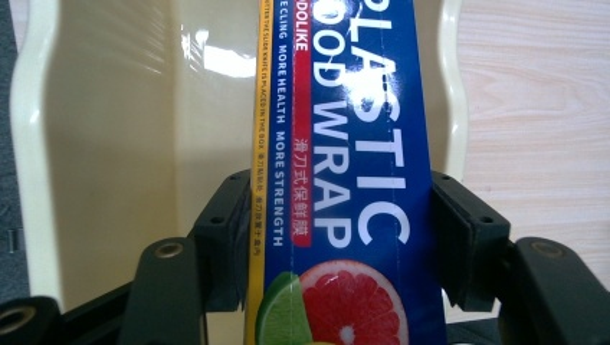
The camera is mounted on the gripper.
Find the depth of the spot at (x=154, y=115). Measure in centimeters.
Approximately 20.9 centimeters

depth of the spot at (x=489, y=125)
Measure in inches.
Approximately 12.0 inches

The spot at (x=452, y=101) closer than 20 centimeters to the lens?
Yes

